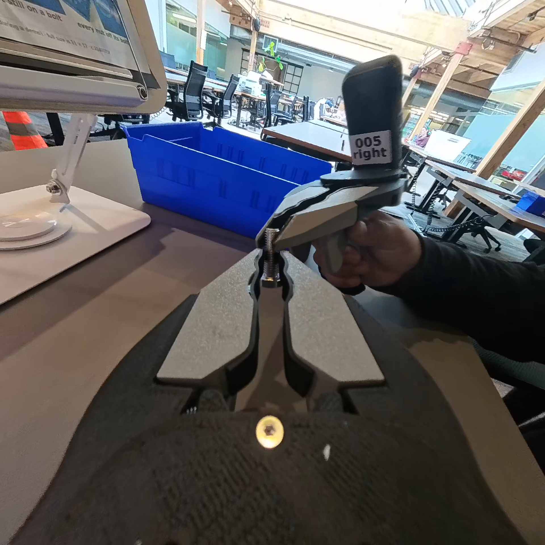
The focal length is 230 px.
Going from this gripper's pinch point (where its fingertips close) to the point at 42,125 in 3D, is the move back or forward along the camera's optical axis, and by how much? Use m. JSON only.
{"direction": "forward", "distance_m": 2.277}

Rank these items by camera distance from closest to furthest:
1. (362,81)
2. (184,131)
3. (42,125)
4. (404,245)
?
1. (362,81)
2. (404,245)
3. (184,131)
4. (42,125)

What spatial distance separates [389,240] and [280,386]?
16.9cm

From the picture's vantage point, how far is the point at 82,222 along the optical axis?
0.923ft

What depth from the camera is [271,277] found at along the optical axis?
14.2 centimetres

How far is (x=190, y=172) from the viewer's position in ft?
1.014

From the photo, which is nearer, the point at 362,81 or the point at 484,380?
the point at 362,81

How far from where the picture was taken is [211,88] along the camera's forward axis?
364.4cm

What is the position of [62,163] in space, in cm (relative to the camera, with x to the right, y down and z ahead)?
(-25.0, -13.0, 27.2)

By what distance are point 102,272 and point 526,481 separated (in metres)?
0.405

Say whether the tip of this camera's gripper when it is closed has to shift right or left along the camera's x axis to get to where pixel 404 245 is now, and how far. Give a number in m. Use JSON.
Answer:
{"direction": "right", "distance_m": 0.137}

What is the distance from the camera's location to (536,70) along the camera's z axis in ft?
13.191

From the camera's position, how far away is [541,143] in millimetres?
3655

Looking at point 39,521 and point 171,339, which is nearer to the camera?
point 39,521

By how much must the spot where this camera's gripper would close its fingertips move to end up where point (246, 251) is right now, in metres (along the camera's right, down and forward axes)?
(-0.037, -0.016, 0.175)

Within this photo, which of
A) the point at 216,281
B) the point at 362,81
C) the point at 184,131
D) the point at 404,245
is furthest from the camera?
the point at 184,131

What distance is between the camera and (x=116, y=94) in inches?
7.97

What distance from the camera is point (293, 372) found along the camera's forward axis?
0.240 ft

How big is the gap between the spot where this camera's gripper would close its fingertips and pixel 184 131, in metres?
0.394

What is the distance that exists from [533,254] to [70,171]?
262.0cm

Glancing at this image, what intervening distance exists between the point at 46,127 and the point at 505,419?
3812 millimetres

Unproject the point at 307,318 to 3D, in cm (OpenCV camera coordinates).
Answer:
(1.3, 1.7, 8.4)

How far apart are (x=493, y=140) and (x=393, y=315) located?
6.047 metres

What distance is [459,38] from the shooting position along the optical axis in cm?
457.9

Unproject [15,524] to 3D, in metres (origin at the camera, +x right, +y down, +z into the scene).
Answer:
(-0.119, 0.117, 0.106)

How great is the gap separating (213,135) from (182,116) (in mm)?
3667

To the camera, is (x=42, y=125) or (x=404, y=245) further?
(x=42, y=125)
